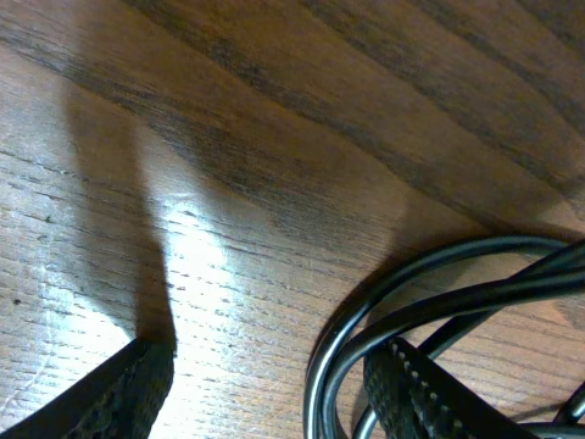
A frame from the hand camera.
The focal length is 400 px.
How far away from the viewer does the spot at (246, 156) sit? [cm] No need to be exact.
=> It's roughly 7 centimetres from the lens.
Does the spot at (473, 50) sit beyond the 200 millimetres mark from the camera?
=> No.
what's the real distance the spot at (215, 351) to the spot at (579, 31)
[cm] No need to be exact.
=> Around 10 centimetres, point to point.
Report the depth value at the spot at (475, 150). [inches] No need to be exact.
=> The spot at (475, 150) sits about 3 inches away.
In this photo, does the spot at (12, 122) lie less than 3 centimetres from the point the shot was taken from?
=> No.
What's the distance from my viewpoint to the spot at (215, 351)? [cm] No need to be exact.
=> That's 10 centimetres.
